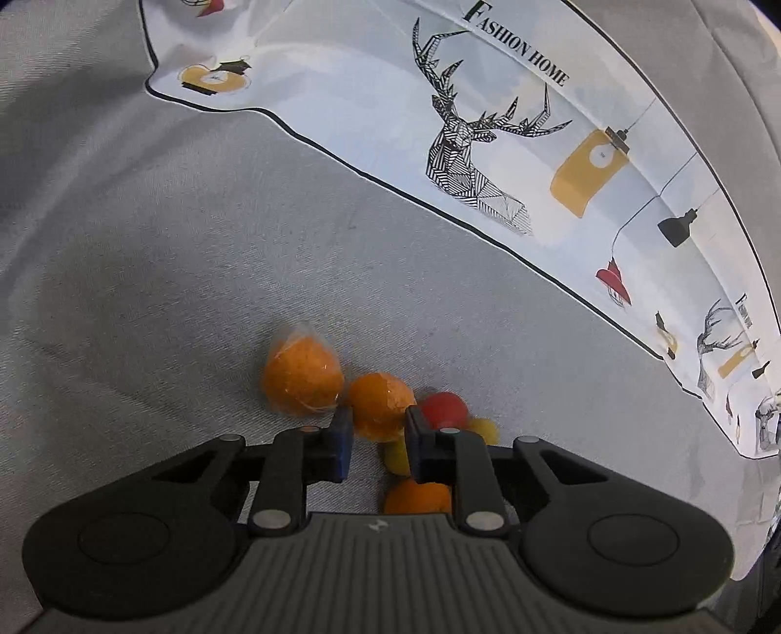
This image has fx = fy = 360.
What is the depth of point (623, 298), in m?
0.379
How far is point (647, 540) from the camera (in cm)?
4.4
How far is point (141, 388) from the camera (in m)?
0.148
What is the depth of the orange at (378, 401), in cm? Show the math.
Physical size ≈ 2.8 cm
Endpoints: (363, 435), (391, 375)
Size in the image = √((391 − 363)² + (435 − 375)²) = 66 px
Distance from the camera = focal length × physical size ÷ size in the image = 360 × 2.8 ÷ 66 = 15.3 cm
